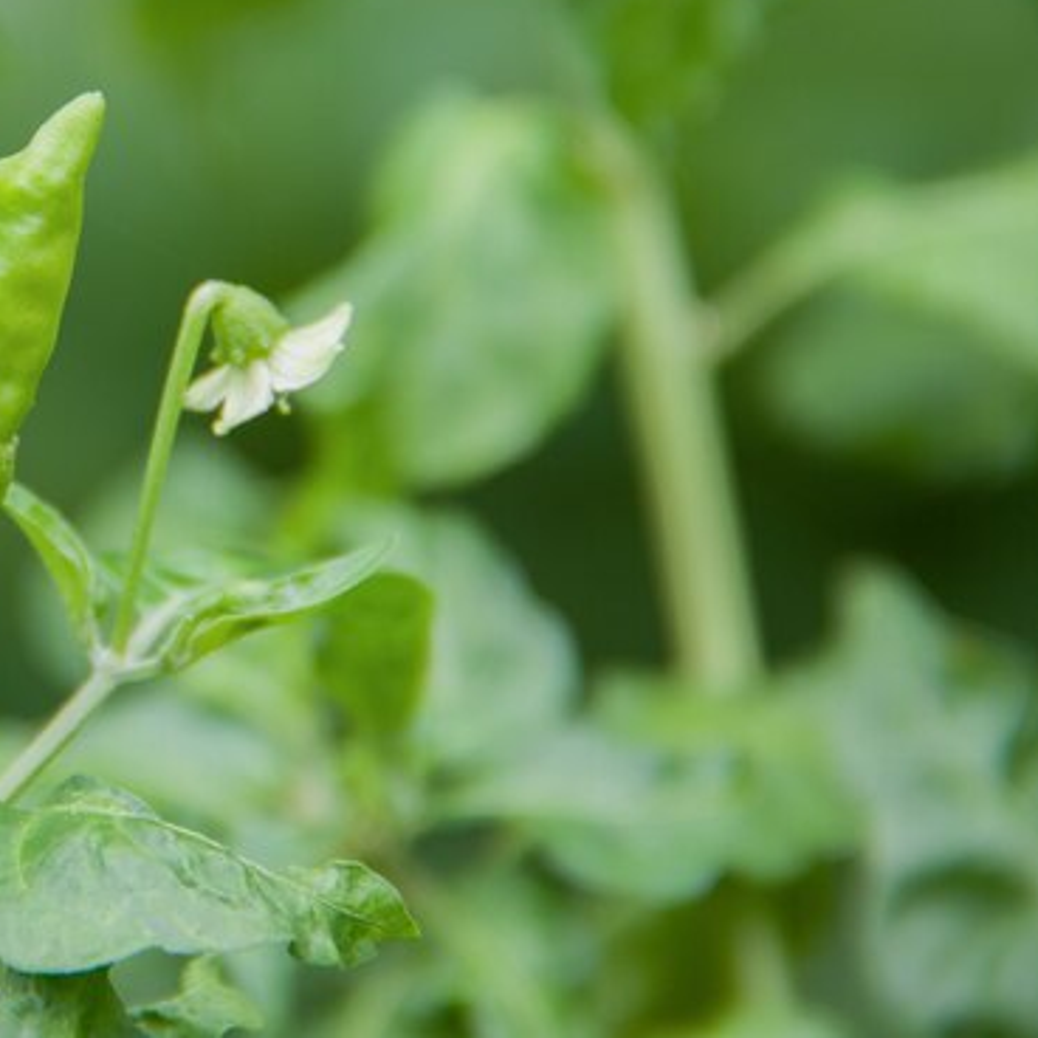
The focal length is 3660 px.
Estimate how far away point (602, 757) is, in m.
0.425
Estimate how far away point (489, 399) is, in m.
0.464
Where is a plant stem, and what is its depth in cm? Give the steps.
Location: (678, 430)
Opposite edges: (621, 136), (723, 684)
Size in pixels = √((723 − 621)² + (684 − 136)²) = 557 px
Physical size ≈ 7.4 cm
Depth = focal length × physical size / size in pixels = 3660 × 7.4 / 557 = 48.6 cm
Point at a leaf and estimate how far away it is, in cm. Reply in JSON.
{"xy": [136, 887], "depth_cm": 27.4}
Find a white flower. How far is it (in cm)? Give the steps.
Location: (272, 373)
Opposite edges: (190, 410), (353, 314)
Size in pixels = √((353 − 190)² + (410 − 314)²) = 189 px
Physical size ≈ 1.6 cm
Depth = focal length × physical size / size in pixels = 3660 × 1.6 / 189 = 31.0 cm
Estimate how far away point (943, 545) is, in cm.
62.8
